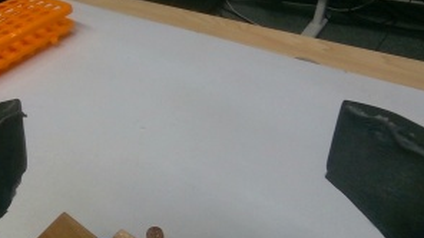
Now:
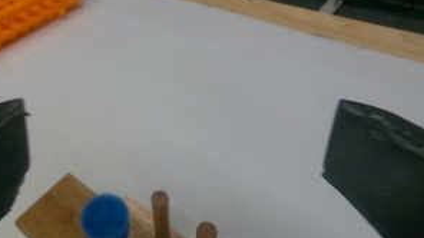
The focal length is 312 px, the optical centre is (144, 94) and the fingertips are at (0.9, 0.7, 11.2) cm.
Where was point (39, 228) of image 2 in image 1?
out of view
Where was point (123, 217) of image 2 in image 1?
out of view
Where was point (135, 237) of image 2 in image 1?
out of view
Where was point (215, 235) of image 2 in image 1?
out of view
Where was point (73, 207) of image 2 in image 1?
out of view
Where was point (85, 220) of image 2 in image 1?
out of view
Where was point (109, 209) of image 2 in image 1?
out of view
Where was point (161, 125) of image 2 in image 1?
[155, 154]
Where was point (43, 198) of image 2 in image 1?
out of view
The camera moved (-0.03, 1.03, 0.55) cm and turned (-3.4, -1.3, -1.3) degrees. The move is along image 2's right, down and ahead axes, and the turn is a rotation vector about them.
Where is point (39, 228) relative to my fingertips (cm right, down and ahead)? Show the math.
Match in image 1: out of view, so can't triangulate
Depth ≈ 14.5 cm
Right of the camera = (x - centre x) × depth / focal length = (39 - 144) × 14.5 / 312 = -4.9 cm
Down from the camera = (y - centre y) × depth / focal length = (228 - 94) × 14.5 / 312 = 6.2 cm
Offset = (right, down, depth) - fingertips = (-4.9, 6.2, 14.5) - (0.9, 0.7, 11.2) = (-5.8, 5.5, 3.3) cm
If I closed now, would that point be between the fingertips? no
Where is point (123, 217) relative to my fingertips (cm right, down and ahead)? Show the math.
Match in image 1: out of view, so can't triangulate
Depth ≈ 10.4 cm
Right of the camera = (x - centre x) × depth / focal length = (123 - 144) × 10.4 / 312 = -0.7 cm
Down from the camera = (y - centre y) × depth / focal length = (217 - 94) × 10.4 / 312 = 4.1 cm
Offset = (right, down, depth) - fingertips = (-0.7, 4.1, 10.4) - (0.9, 0.7, 11.2) = (-1.6, 3.4, -0.8) cm
If I closed now, would that point be between the fingertips? no
